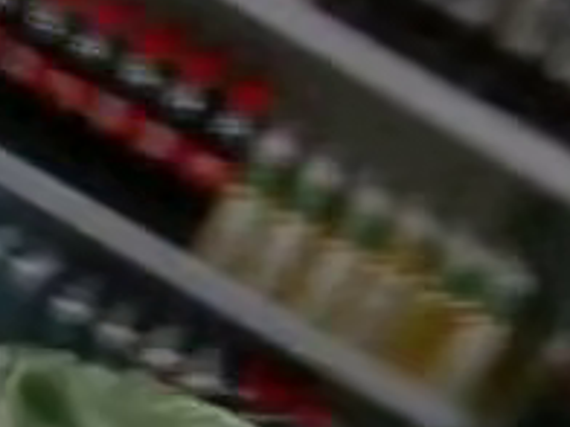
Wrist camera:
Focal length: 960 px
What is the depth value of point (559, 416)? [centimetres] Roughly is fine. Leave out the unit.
127
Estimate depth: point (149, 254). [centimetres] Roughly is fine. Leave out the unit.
131
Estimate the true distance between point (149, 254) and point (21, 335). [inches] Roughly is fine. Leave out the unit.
9
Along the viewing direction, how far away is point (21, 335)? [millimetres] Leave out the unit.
1363
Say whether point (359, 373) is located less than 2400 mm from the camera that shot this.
Yep.
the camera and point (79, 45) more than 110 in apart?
Nope.
